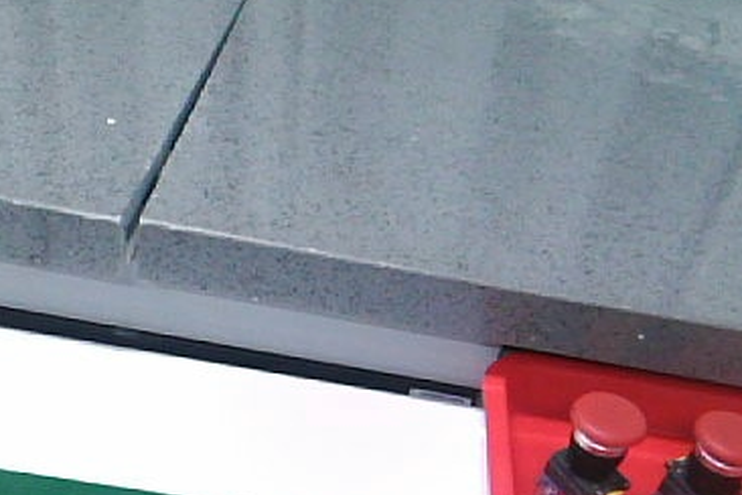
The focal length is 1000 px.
- is the red button at (607, 418) thinner than 2 centimeters across
- No.
- What distance separates the red button at (607, 418) from the camera? Roughly is fine.
- Roughly 50 centimeters from the viewpoint.
